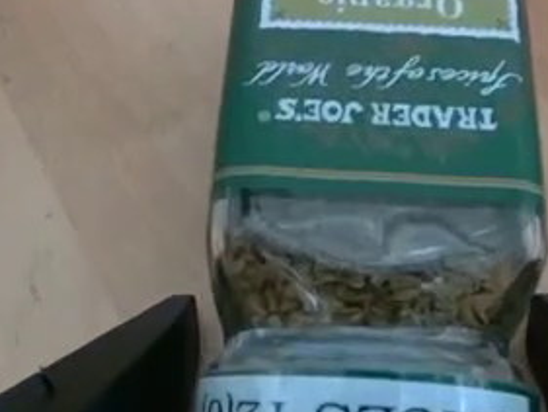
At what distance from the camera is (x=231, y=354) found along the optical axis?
77mm

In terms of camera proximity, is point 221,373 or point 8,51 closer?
point 221,373

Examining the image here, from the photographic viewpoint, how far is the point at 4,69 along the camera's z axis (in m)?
0.137

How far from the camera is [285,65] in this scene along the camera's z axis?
0.272ft

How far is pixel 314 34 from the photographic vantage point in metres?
0.084

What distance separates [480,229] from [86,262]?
74mm

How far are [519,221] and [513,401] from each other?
21 millimetres

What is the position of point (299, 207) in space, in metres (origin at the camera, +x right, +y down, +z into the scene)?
(0.003, 0.000, 0.076)

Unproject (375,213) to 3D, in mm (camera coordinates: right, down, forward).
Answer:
(12, 1, 76)

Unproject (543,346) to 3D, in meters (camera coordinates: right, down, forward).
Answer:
(0.043, 0.022, 0.099)

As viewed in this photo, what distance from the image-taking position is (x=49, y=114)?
132mm

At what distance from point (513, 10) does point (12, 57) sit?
104 mm

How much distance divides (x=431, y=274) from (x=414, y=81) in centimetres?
2.5

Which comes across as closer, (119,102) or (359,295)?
(359,295)

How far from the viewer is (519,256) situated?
0.244 ft

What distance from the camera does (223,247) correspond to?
0.079m

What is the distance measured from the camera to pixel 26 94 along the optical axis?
0.440 ft

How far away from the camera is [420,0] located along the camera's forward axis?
3.37 inches

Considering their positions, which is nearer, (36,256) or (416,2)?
(416,2)
